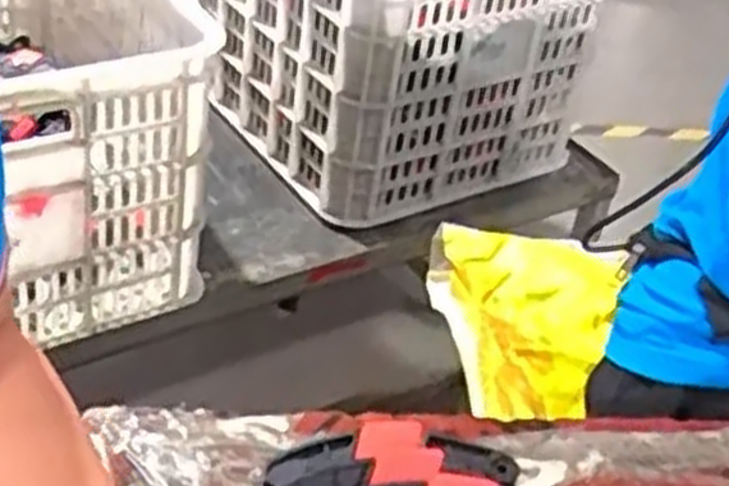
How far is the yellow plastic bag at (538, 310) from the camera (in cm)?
101.5
